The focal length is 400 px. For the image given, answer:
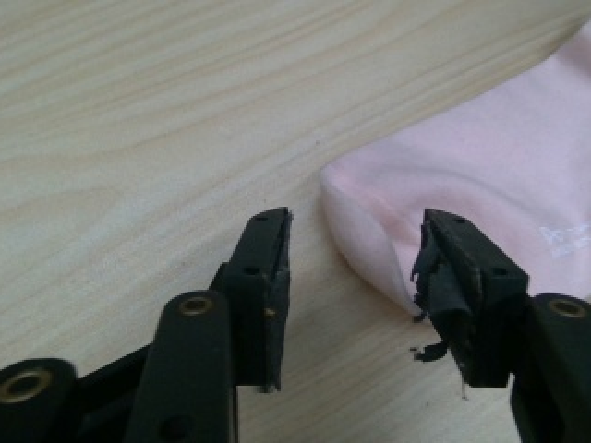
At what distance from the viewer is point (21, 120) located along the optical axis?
0.143m

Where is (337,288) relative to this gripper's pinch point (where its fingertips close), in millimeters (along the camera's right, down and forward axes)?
(-4, 14, 12)

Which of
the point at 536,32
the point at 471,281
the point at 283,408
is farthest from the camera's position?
the point at 536,32

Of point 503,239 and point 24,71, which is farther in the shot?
point 24,71

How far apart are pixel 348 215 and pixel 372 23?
0.090 meters

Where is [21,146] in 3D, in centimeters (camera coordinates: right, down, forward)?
(-9.2, -2.5, 14.0)

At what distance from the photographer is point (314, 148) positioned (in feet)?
0.464

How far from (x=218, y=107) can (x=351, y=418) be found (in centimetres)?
11.1

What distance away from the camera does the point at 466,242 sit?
8.1cm

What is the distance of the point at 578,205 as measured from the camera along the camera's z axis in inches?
5.32

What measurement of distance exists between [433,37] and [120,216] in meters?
0.137

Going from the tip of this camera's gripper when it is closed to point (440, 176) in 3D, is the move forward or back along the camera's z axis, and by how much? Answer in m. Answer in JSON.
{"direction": "forward", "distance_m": 0.022}

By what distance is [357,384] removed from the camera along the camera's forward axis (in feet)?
0.379

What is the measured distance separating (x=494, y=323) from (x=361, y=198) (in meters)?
0.069

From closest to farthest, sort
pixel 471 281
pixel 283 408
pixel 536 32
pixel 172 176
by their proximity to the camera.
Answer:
1. pixel 471 281
2. pixel 283 408
3. pixel 172 176
4. pixel 536 32

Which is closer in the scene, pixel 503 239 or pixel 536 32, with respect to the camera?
pixel 503 239

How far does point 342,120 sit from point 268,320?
0.092 m

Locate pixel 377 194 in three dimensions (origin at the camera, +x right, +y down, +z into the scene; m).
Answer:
(0.027, -0.009, 0.130)

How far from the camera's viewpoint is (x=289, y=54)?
15.5 cm

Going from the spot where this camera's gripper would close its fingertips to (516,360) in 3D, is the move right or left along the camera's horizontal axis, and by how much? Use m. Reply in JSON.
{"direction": "right", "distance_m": 0.023}

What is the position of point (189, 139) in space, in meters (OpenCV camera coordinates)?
(-0.037, -0.029, 0.142)

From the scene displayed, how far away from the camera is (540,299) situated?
68mm

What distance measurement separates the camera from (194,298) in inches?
2.91

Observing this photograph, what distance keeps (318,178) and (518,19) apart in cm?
11.6

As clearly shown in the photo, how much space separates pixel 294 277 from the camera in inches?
4.96

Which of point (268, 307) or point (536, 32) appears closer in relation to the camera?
point (268, 307)

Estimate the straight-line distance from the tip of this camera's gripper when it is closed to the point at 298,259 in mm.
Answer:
23
